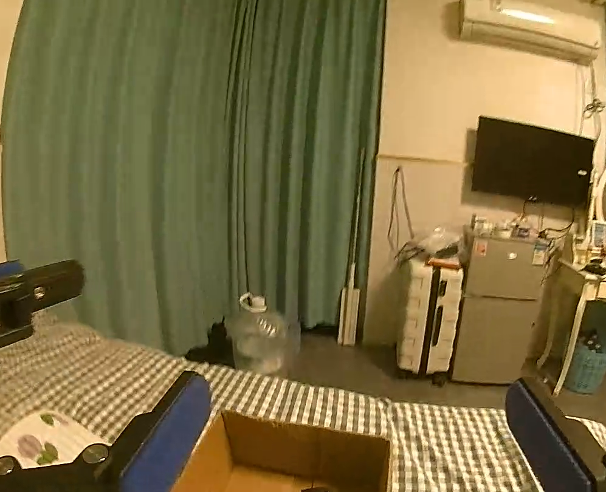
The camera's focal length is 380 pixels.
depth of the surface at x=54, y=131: 41.1 in
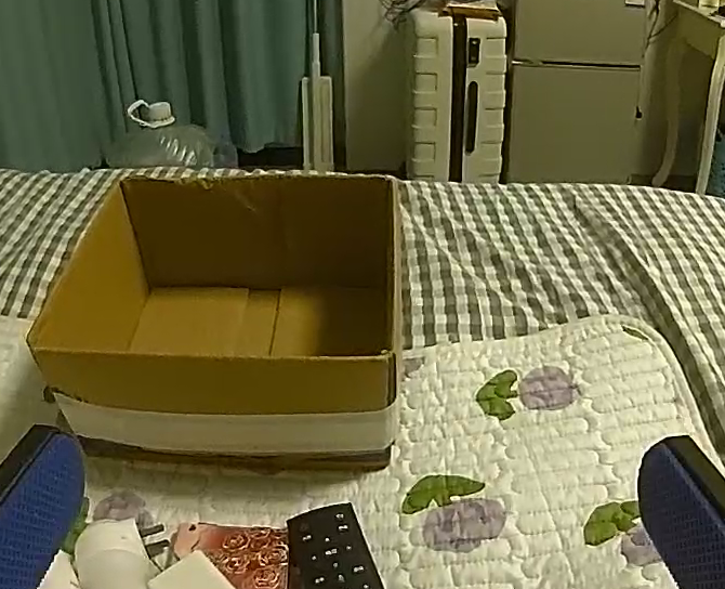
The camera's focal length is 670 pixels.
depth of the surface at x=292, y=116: 92.6 in
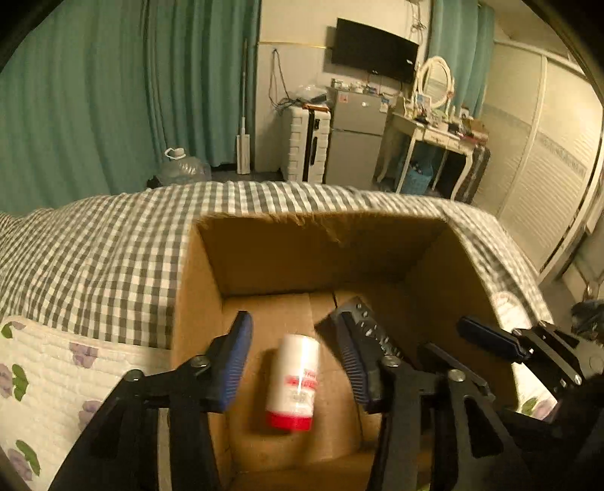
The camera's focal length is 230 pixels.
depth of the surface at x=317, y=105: 49.6 in
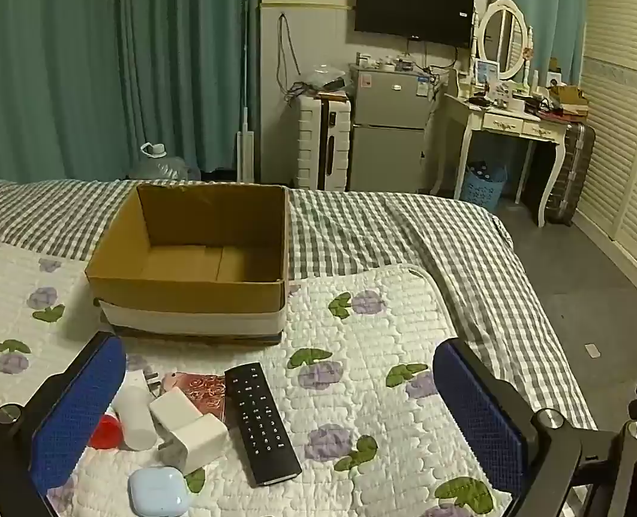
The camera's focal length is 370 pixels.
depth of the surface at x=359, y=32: 72.5 in
